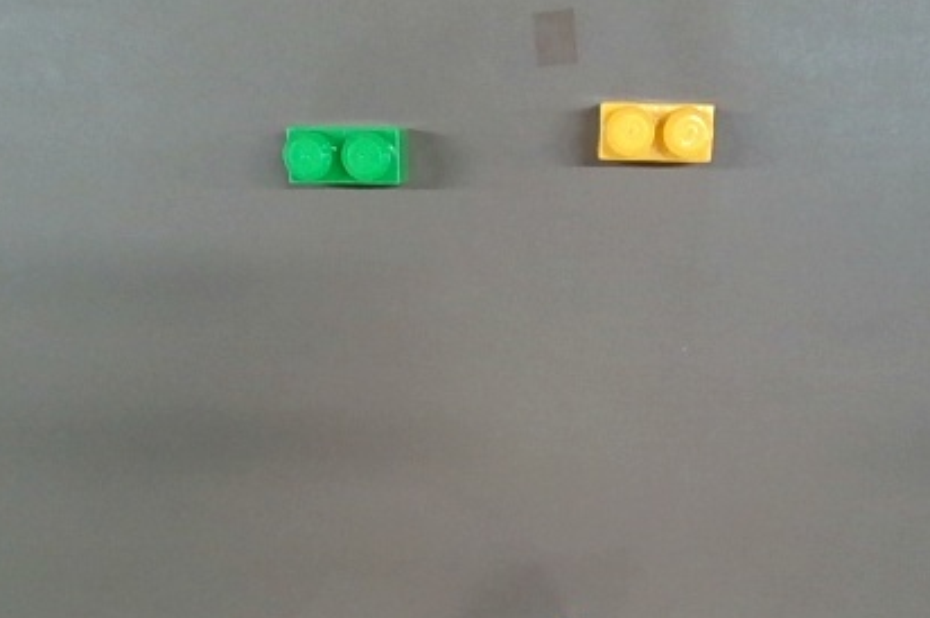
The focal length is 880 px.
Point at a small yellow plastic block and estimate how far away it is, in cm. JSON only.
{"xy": [644, 131], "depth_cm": 48.0}
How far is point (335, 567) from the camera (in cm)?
59.7
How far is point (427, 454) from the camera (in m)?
0.57
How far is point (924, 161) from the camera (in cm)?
51.8
